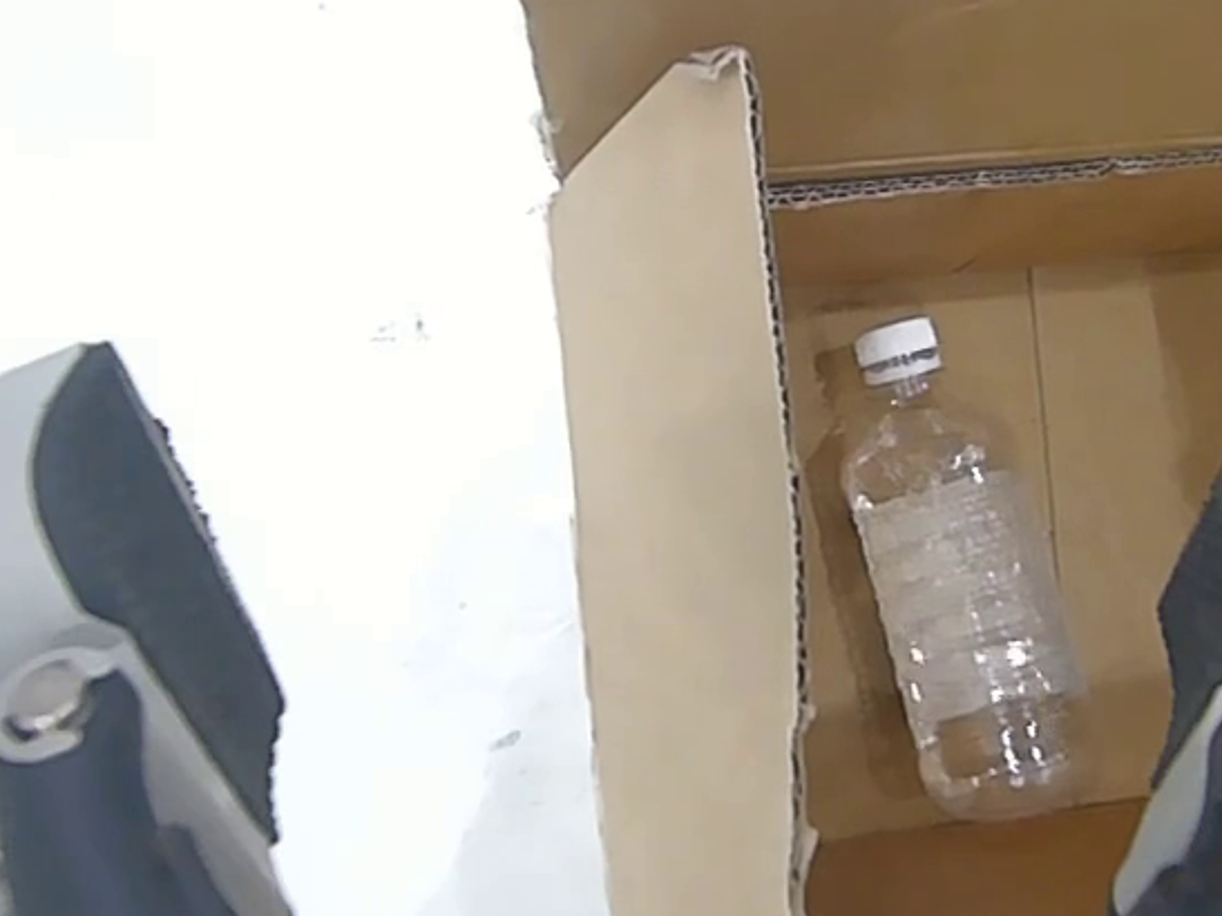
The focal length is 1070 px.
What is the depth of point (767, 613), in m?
0.170
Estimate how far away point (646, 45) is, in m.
0.195
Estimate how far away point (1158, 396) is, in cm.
44.3
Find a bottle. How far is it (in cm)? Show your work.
Pixel: (955, 541)
Opposite edges: (893, 322), (1025, 812)
Size in the image = √((1025 − 893)² + (812 − 322)²) = 507 px
Real size ≈ 19.9 cm
Depth = focal length × real size / size in the image = 1070 × 19.9 / 507 = 42.0 cm
